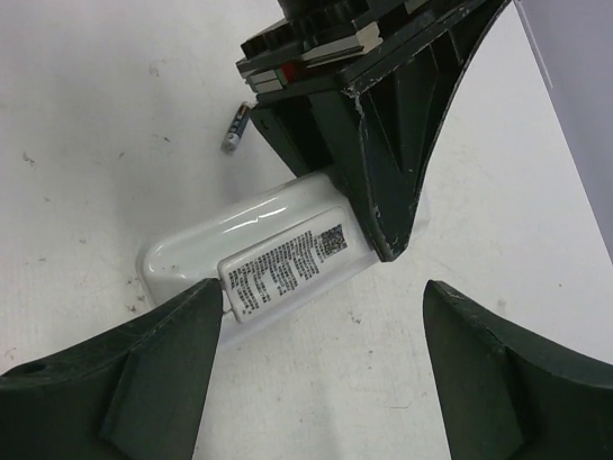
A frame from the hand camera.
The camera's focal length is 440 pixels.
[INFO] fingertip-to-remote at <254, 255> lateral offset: left by 24 mm
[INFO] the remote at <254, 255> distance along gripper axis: 13 mm
